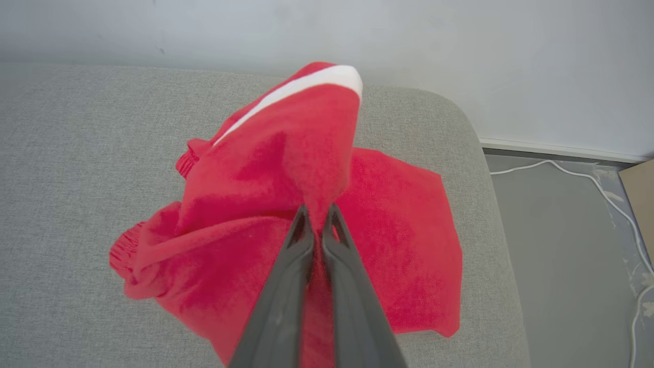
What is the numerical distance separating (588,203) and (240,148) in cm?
102.3

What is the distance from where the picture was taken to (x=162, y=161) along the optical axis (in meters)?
0.234

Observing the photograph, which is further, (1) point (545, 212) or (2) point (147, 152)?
(1) point (545, 212)

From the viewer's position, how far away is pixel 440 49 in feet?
1.248

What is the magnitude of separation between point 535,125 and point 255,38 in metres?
0.624

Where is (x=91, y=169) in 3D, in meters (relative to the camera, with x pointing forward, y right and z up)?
(0.221, -0.215, 0.013)

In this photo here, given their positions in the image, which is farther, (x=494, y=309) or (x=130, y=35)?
(x=130, y=35)

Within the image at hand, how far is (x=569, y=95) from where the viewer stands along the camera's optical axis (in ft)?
1.523

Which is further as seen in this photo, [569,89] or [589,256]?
[589,256]

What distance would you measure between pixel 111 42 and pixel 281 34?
272 millimetres

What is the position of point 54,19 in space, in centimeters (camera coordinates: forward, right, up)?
(33.2, -39.6, 23.9)

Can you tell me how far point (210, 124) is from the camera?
0.257 meters

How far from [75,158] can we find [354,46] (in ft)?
1.214

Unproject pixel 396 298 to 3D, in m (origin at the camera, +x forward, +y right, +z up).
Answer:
(0.197, 0.056, -0.091)

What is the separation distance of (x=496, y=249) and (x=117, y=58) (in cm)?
61.6

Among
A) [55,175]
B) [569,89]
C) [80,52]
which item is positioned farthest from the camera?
[569,89]

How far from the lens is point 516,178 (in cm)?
72.7

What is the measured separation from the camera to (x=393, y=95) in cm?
33.7

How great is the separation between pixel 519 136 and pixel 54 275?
0.822 meters

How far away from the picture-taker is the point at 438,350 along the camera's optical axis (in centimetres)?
21.2

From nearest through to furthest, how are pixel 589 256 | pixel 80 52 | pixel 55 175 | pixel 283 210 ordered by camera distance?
pixel 283 210 < pixel 55 175 < pixel 80 52 < pixel 589 256

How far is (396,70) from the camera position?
423 mm

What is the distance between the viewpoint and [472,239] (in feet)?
0.848
